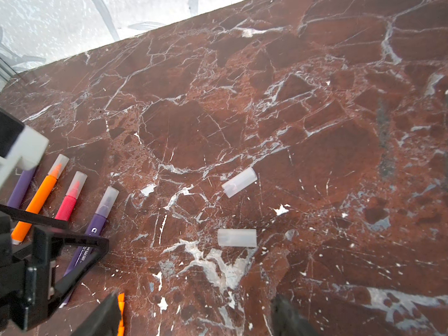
Operator: Left or right of the claw is the orange pen at pixel column 19, row 233?
a: right
b: left
Robot: b: left
Operator: How far ahead of the fingertips, along the approach axis, is the translucent pen cap at pixel column 110, row 194?
a: 0.094 m
b: 0.029 m
c: 0.169 m
d: 0.052 m
Robot: c: 0.169 m
Operator: What direction, left or right, puts the gripper in line with the purple pen at pixel column 102, row 212?
a: right
b: left
Robot: b: left
Operator: How far left/right must the TCP travel to sit in line with the translucent pen cap at pixel column 110, row 194?
a: left 0.108 m
b: right 0.108 m
Robot: a: left 0.108 m
Operator: Along the approach direction, how far is the orange pen at pixel column 19, row 233 past the fingertips?
a: 0.166 m
b: 0.300 m
Robot: a: 0.166 m
